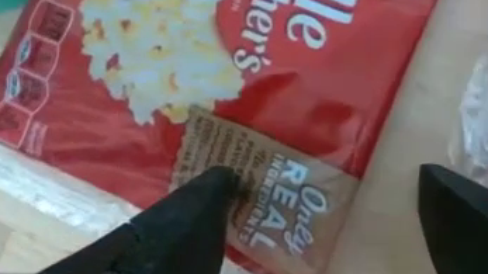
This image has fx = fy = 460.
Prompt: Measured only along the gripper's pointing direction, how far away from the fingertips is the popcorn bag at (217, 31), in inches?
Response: 0.5 in in the pointing direction.

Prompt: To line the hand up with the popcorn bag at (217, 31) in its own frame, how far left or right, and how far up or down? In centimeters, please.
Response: It's 2.5 cm left and 3.4 cm up in the gripper's frame.

